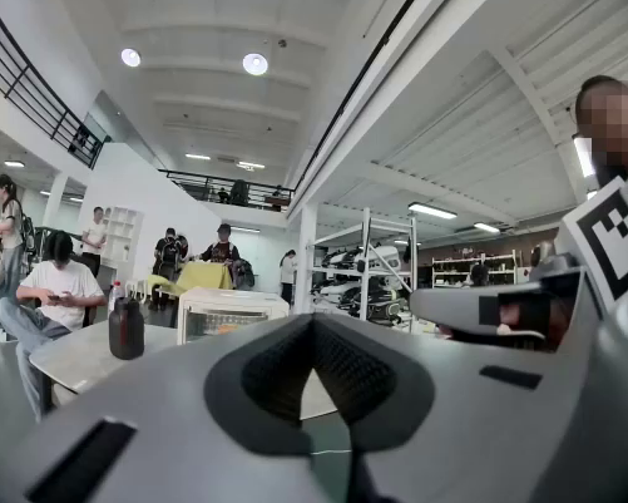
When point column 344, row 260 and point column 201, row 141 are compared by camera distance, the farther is point column 201, row 141.
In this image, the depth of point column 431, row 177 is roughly 2.66 m.
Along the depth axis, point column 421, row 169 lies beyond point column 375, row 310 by 0.83 m.
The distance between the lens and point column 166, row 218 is 3.29 m.
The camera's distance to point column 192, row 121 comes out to 4.40 m.
